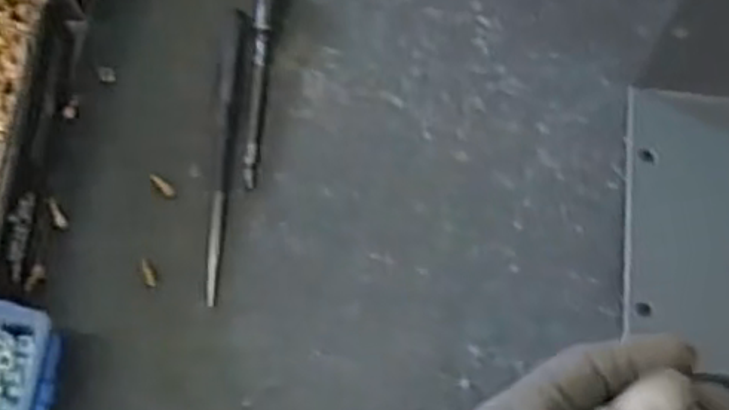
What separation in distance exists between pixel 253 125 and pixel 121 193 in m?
0.084

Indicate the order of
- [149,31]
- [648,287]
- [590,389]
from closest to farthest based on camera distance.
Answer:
[590,389] < [648,287] < [149,31]

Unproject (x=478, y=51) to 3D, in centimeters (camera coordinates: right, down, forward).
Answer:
(7.0, -9.3, 57.0)

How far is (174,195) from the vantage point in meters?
0.553

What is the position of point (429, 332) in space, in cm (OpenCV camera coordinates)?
(3.6, 6.9, 52.8)

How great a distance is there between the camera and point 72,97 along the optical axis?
0.567 meters

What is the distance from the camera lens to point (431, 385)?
51.9 centimetres

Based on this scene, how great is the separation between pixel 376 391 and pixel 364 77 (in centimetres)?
18.3

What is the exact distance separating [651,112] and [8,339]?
37.9 centimetres

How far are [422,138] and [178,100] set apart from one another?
14.7 cm

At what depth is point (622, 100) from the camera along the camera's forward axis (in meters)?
0.561

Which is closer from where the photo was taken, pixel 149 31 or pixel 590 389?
pixel 590 389

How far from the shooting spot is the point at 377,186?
0.550 m

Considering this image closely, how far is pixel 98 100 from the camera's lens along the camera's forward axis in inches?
22.50

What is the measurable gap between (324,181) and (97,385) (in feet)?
0.537

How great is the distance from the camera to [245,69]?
56.0 cm

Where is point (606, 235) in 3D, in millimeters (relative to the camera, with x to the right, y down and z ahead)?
(137, 17, 535)

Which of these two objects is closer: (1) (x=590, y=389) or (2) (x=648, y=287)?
(1) (x=590, y=389)

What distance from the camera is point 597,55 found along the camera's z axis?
57.2 centimetres

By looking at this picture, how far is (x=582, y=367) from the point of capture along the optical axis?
1.252ft

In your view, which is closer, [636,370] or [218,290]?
[636,370]

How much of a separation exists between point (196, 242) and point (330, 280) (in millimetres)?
78

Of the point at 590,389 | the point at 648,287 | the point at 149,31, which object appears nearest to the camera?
the point at 590,389
